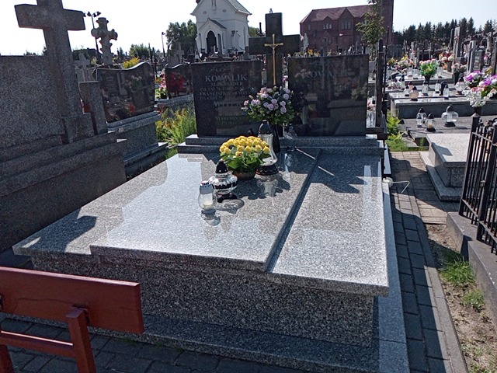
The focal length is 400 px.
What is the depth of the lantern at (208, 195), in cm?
248.4
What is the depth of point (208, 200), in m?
2.425
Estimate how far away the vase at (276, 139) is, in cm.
363.9
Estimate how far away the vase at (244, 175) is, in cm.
298.6
